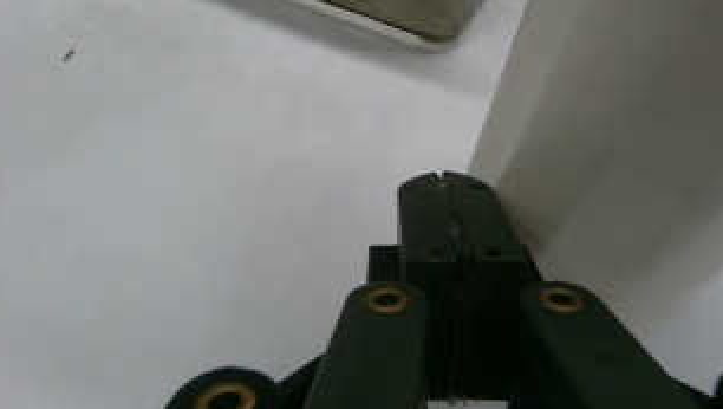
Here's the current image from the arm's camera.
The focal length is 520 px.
Q: The surface at (235, 135) vs the surface at (60, 400): is the first one nearer the camera?
A) Yes
B) No
A: B)
Q: Does the surface at (296, 72) lie farther from the camera than the surface at (135, 386)?
A) Yes
B) No
A: A)
Q: Estimate depth: the surface at (244, 336).
A) 5.7 inches
B) 3.3 inches
C) 9.8 inches
A: A)
